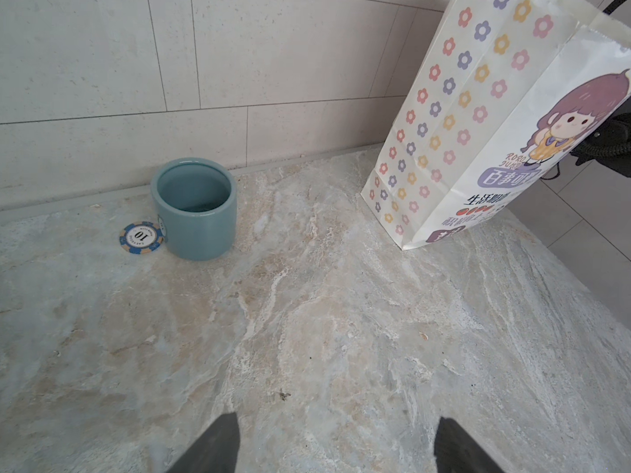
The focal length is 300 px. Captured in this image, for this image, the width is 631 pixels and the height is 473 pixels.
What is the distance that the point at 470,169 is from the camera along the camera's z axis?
31.6 centimetres

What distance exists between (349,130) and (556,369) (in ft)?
1.55

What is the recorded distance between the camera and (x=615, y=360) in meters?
0.39

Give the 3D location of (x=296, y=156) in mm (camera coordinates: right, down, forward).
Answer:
(-32, -126, 528)

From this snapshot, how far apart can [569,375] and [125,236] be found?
0.57 metres

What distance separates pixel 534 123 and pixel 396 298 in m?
0.23

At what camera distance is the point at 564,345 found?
386mm

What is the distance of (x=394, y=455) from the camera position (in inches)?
10.34

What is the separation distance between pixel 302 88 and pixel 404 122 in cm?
16.5

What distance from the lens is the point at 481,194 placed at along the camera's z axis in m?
0.35

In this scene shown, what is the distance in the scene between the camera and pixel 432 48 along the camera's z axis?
1.069ft

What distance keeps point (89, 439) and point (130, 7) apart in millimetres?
347

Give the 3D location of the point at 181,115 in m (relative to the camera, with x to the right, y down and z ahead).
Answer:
(-0.163, -0.137, 0.390)

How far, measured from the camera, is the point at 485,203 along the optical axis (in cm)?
37.7

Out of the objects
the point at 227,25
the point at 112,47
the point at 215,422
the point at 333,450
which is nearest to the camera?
the point at 215,422

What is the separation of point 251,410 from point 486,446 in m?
0.24

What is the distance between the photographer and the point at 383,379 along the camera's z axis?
30.6cm

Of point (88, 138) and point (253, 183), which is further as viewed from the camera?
point (253, 183)

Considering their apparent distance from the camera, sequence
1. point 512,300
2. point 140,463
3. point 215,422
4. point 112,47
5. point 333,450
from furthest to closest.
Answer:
point 512,300 > point 112,47 > point 333,450 > point 140,463 > point 215,422

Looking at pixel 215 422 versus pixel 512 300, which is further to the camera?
pixel 512 300

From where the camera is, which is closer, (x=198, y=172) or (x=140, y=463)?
(x=140, y=463)

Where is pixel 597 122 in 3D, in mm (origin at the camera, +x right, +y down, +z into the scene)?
(287, -108, 291)

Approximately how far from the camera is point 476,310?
0.39 m
